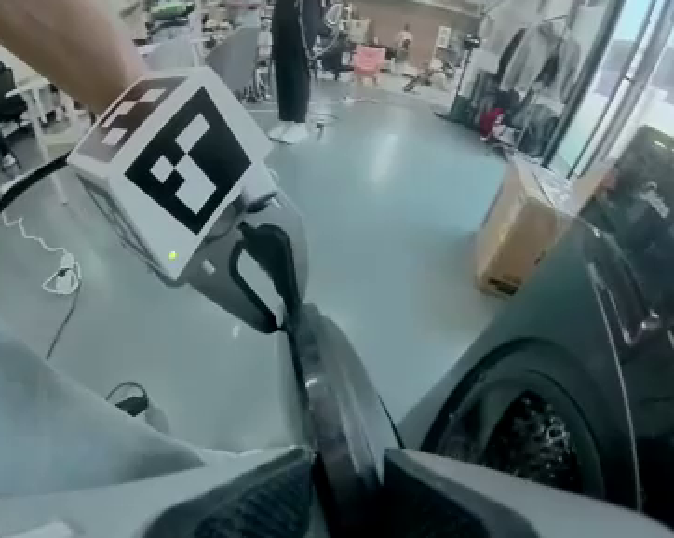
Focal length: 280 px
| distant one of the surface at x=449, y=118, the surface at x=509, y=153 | The surface at x=449, y=118. |
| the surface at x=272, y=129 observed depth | 2.30 m. |
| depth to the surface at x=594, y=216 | 0.23 m. |
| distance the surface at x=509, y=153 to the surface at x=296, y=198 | 2.54 m. |
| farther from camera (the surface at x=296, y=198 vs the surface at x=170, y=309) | The surface at x=296, y=198. |
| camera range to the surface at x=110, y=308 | 0.89 m. |
